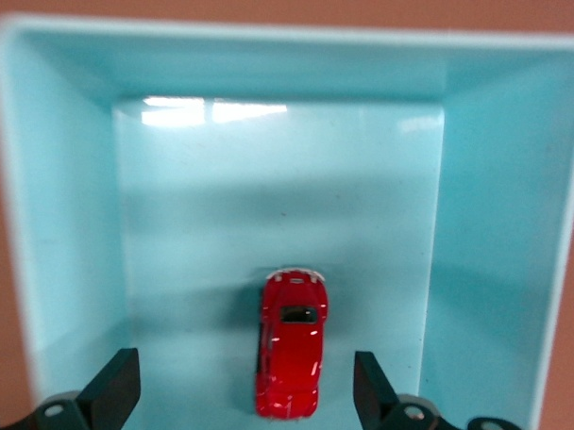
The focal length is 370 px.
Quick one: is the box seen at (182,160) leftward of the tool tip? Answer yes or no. Yes
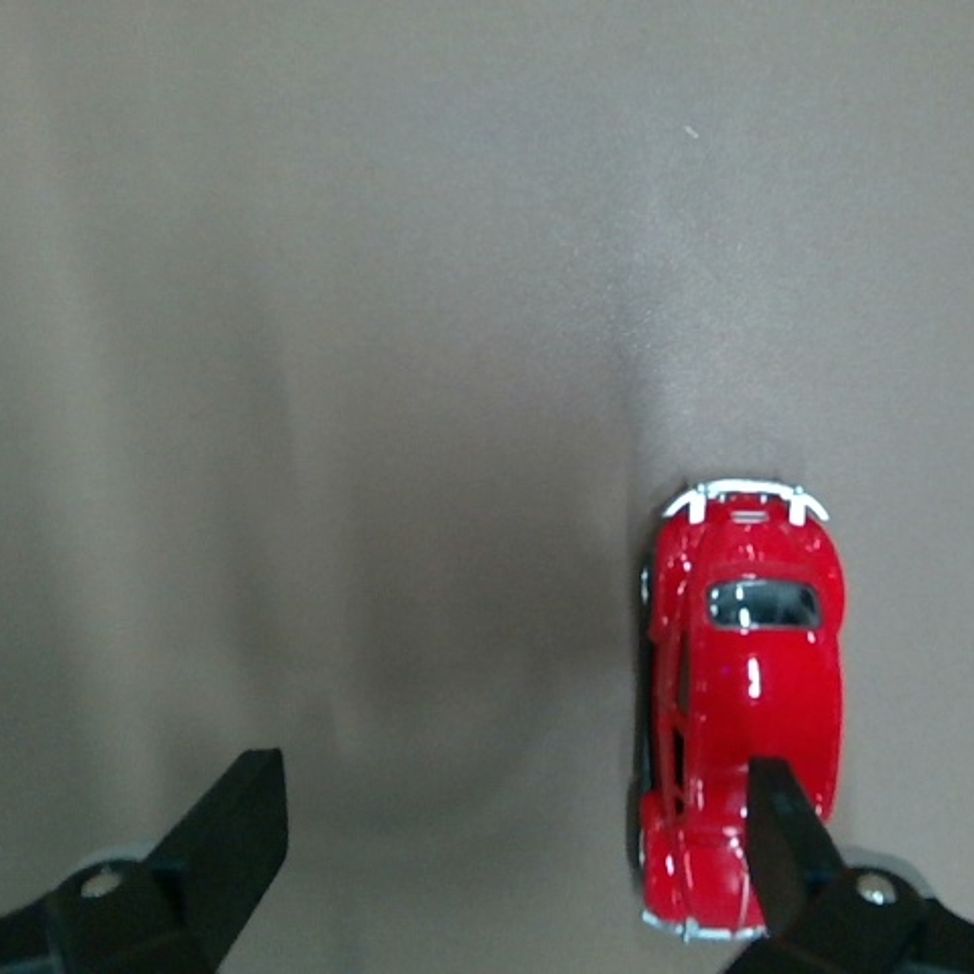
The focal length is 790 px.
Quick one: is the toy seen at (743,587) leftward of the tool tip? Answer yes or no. No
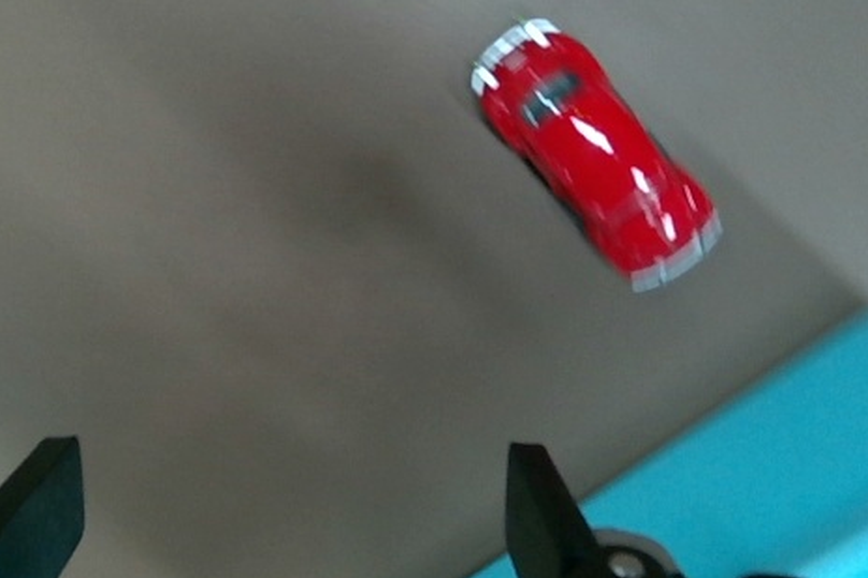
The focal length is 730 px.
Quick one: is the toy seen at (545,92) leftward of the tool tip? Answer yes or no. No
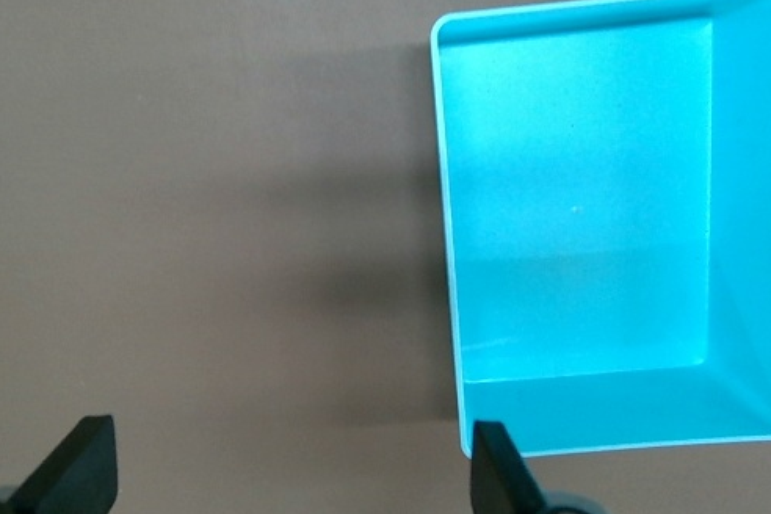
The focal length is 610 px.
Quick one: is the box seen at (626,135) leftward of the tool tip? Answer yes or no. No
